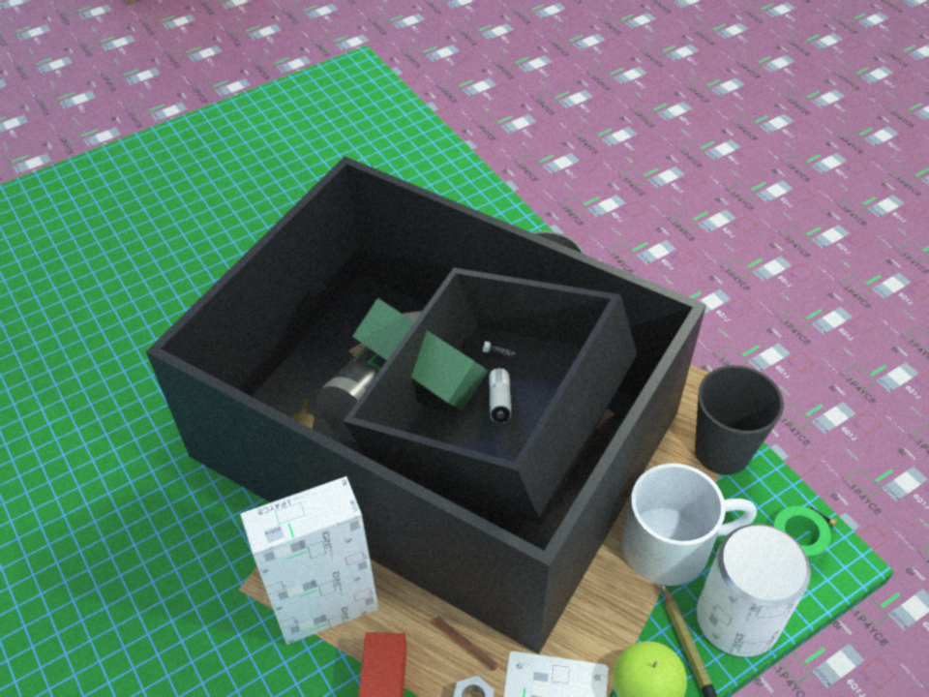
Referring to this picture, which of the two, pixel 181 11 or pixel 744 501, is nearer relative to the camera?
pixel 744 501

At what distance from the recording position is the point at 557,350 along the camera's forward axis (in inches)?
36.98

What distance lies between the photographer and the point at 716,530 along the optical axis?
2.852 ft

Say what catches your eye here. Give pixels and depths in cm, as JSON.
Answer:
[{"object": "mug", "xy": [676, 517], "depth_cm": 96.3}, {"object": "box", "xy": [313, 559], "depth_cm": 79.9}]

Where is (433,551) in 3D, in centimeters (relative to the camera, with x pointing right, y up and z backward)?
(-2.6, -17.1, -85.0)

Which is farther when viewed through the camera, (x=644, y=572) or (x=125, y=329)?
(x=125, y=329)

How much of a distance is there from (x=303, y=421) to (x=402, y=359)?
0.184 meters

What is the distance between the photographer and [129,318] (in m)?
1.133

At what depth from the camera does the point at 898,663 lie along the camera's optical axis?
68.90 inches

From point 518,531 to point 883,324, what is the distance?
155.7 cm

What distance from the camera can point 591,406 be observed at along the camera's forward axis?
852 millimetres

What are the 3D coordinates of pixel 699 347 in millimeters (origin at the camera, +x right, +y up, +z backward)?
(510, 3, -2193)

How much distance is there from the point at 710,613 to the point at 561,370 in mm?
246

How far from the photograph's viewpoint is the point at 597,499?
82.0 centimetres

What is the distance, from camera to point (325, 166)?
1.289 meters

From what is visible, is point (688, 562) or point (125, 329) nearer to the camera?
point (688, 562)

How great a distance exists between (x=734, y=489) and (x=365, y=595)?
374mm

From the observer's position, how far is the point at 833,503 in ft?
6.390
